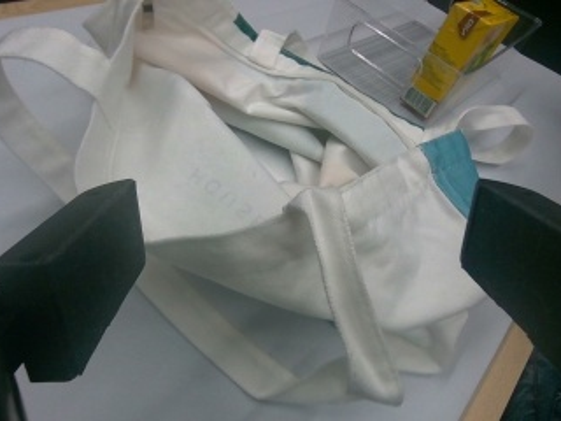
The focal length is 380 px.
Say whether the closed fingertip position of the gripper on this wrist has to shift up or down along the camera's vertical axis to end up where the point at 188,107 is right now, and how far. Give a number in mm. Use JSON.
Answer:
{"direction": "up", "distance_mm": 60}

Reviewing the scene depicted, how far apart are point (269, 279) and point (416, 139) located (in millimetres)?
228

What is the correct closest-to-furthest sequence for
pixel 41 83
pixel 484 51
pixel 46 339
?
1. pixel 46 339
2. pixel 41 83
3. pixel 484 51

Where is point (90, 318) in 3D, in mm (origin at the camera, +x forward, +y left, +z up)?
(73, 37, -21)

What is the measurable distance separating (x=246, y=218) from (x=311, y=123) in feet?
0.47

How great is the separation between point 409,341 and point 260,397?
0.10 metres

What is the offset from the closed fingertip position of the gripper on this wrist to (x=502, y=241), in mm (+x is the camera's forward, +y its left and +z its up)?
(-23, -45, -11)

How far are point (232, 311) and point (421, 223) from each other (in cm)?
13.1

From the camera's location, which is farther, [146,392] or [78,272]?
[146,392]

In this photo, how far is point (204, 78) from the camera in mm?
289

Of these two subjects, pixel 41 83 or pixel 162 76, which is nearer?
pixel 162 76

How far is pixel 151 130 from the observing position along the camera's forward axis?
251mm

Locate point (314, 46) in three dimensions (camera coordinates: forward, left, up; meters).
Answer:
(0.479, -0.043, 0.207)

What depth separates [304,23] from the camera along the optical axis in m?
0.51

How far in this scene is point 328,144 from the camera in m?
0.31

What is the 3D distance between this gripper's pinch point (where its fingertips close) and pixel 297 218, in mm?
58

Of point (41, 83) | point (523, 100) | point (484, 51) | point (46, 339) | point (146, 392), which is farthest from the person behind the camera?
point (523, 100)

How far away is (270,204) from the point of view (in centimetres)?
21.5

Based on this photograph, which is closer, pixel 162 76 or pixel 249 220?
pixel 249 220

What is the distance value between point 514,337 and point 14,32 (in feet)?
1.21

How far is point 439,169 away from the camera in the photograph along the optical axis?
25.8 cm

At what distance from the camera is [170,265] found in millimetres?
244

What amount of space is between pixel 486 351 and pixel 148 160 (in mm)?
263

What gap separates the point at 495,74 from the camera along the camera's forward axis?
534 millimetres

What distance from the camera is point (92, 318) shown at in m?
0.07

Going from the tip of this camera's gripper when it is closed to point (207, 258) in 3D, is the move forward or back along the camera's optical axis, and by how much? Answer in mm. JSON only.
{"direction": "forward", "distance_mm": 57}

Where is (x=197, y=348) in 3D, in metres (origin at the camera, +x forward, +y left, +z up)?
(0.220, 0.048, -0.080)
